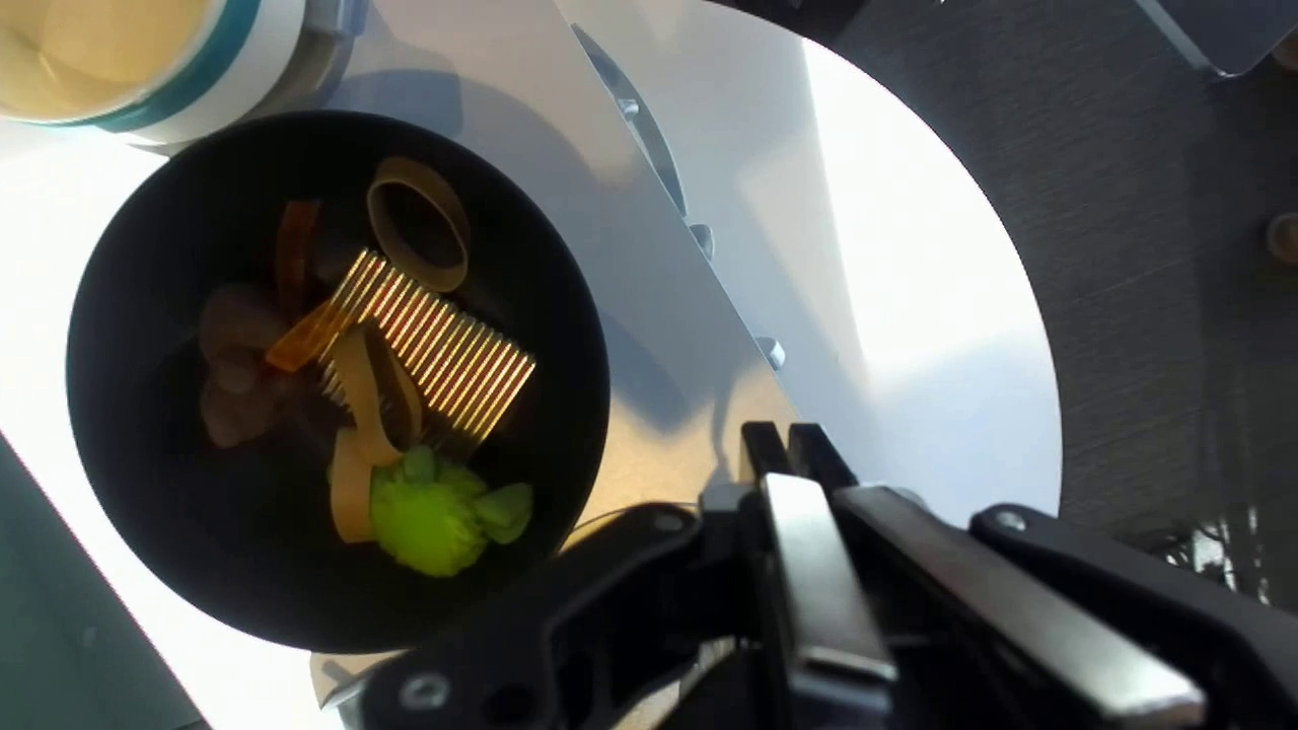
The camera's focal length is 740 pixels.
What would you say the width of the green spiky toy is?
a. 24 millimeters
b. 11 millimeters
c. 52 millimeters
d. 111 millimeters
c. 52 millimeters
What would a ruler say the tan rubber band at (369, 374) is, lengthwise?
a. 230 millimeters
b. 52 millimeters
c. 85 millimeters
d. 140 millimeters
b. 52 millimeters
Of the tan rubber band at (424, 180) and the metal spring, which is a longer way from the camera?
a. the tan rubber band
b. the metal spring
b. the metal spring
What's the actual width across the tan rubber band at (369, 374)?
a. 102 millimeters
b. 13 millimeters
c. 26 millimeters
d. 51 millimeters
c. 26 millimeters
